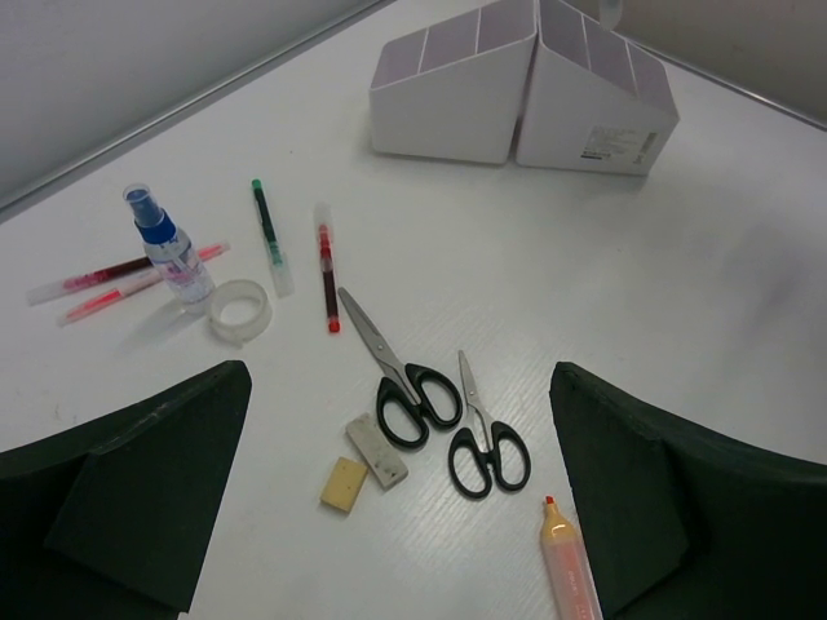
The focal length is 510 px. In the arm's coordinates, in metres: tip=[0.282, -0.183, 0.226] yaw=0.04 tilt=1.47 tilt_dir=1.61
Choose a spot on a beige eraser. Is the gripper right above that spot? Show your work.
Beige eraser: pixel (343, 487)
Where the gripper would land: (407, 527)
Error right in the picture ≈ -0.045 m
Error up in the picture ≈ 0.025 m
Picture right, in the arm's axes = (cos(yaw), sin(yaw)) = (cos(0.04), sin(0.04)) = (0.999, 0.040)
Picture up, in the arm's axes = (-sin(yaw), cos(yaw)) = (-0.040, 0.999)
Move = error right × picture right + error up × picture up = -0.045 × (0.999, 0.040) + 0.025 × (-0.040, 0.999) = (-0.046, 0.023) m
New position = tip + move = (0.282, -0.183) + (-0.046, 0.023) = (0.236, -0.160) m
Length of the move = √((-0.046)² + 0.023²) = 0.051 m
Lined up (within 0.02 m)? 0.051 ≥ 0.02, so no
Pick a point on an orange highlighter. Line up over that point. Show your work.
Orange highlighter: pixel (564, 549)
Where the gripper would land: (407, 527)
Error right in the picture ≈ 0.102 m
Error up in the picture ≈ -0.014 m
Picture right, in the arm's axes = (cos(yaw), sin(yaw)) = (cos(0.04), sin(0.04)) = (0.999, 0.040)
Picture up, in the arm's axes = (-sin(yaw), cos(yaw)) = (-0.040, 0.999)
Move = error right × picture right + error up × picture up = 0.102 × (0.999, 0.040) + (-0.014) × (-0.040, 0.999) = (0.102, -0.010) m
New position = tip + move = (0.282, -0.183) + (0.102, -0.010) = (0.384, -0.193) m
Length of the move = √(0.102² + (-0.010)²) = 0.102 m
Lined up to begin with (within 0.02 m)? 0.102 ≥ 0.02, so no
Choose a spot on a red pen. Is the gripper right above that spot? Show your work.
Red pen: pixel (323, 218)
Where the gripper would land: (407, 527)
Error right in the picture ≈ -0.083 m
Error up in the picture ≈ 0.277 m
Picture right, in the arm's axes = (cos(yaw), sin(yaw)) = (cos(0.04), sin(0.04)) = (0.999, 0.040)
Picture up, in the arm's axes = (-sin(yaw), cos(yaw)) = (-0.040, 0.999)
Move = error right × picture right + error up × picture up = -0.083 × (0.999, 0.040) + 0.277 × (-0.040, 0.999) = (-0.094, 0.273) m
New position = tip + move = (0.282, -0.183) + (-0.094, 0.273) = (0.188, 0.090) m
Length of the move = √((-0.094)² + 0.273²) = 0.289 m
Lined up (within 0.02 m)? 0.289 ≥ 0.02, so no
